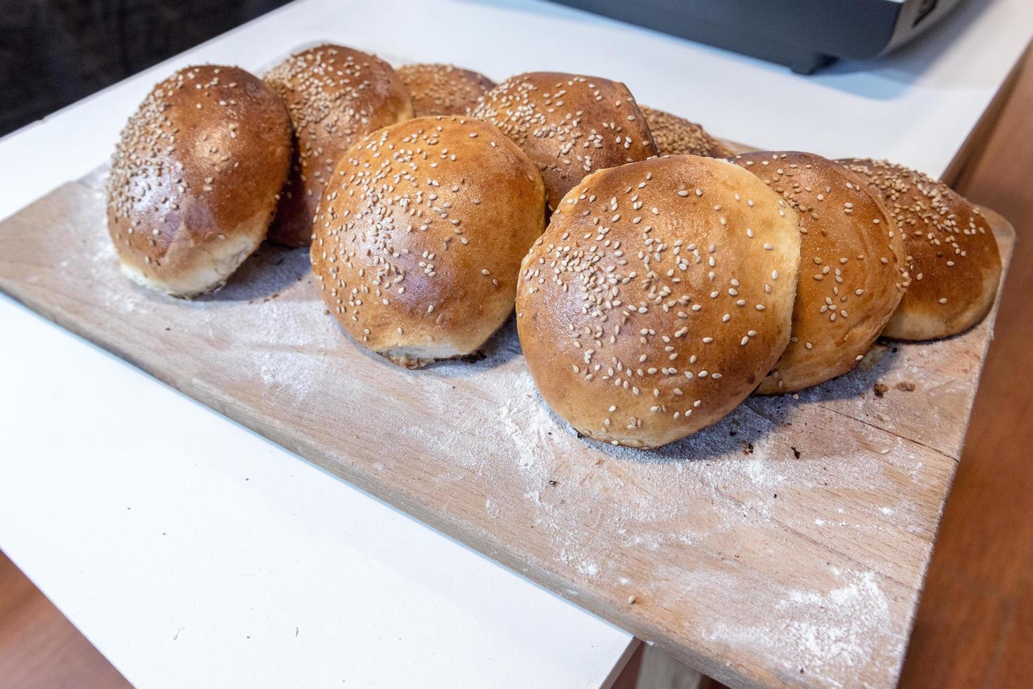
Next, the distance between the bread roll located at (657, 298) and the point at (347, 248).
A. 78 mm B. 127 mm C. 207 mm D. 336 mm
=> B.
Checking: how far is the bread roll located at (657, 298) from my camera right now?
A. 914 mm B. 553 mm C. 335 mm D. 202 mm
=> C.
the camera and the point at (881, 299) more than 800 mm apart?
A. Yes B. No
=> B.
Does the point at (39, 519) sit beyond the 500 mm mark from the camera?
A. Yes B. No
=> B.
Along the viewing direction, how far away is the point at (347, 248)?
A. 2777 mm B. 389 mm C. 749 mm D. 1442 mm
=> B.
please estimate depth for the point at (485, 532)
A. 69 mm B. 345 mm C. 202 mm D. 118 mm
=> B.
